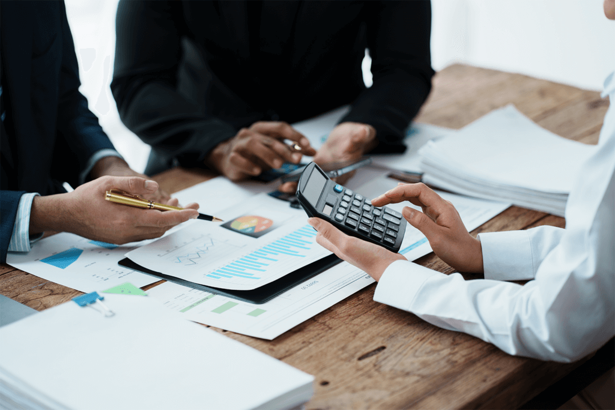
The calculator at (349,210) lies at roughly 912 millimeters from the camera.
The width of the gold pen at (148,204) is 10 millimeters.
A ruler laid along the gold pen at (148,204) would read about 148 millimeters.
The actual distance between the calculator at (349,210) and the black clipboard at (252,293) is close to 161 millimeters.
